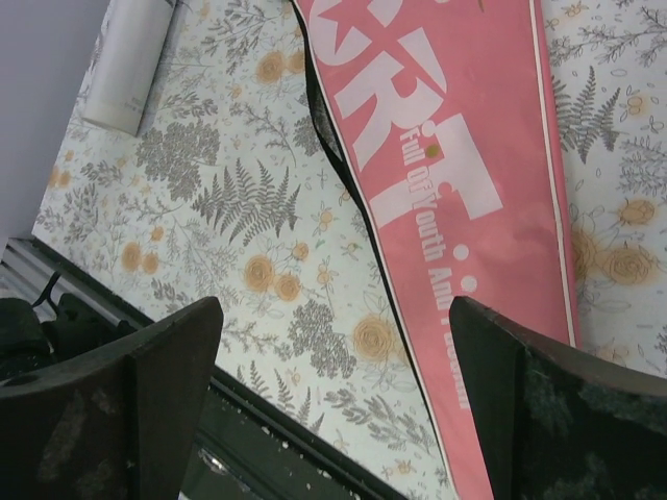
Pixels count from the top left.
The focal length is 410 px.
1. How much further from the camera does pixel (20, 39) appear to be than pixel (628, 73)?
It's 30.4 centimetres deeper.
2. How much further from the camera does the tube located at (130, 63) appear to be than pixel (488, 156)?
It's 20.2 centimetres deeper.
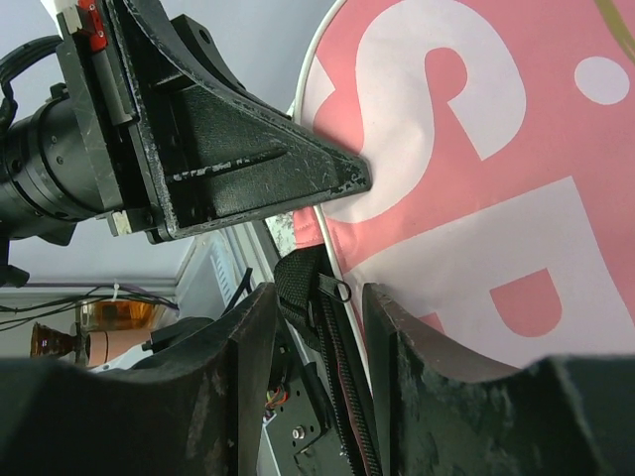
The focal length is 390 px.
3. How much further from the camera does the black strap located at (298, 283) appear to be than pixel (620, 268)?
It's 4.5 centimetres deeper.
